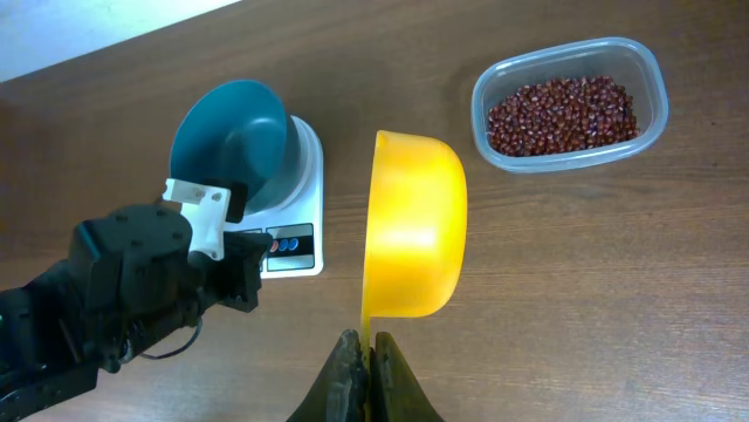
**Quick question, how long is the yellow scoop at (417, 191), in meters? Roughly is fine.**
0.05 m

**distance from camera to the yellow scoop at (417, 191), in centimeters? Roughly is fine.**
10 cm

